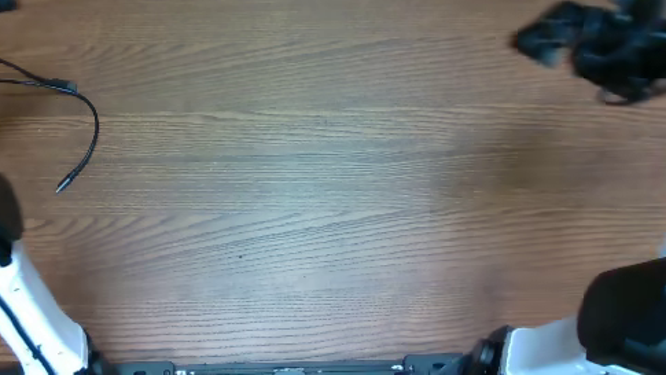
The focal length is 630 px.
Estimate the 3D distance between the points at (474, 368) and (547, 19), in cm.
39.6
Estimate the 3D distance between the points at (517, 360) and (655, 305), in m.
0.269
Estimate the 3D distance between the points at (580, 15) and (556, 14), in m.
0.024
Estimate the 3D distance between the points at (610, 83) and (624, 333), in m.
0.298
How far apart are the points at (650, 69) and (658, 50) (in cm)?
2.2
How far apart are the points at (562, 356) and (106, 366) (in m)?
0.482
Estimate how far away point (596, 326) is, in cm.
47.5
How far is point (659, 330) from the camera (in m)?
0.425
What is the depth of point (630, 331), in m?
0.436
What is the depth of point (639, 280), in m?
0.438
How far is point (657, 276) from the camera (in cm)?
41.8
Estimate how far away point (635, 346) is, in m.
0.450
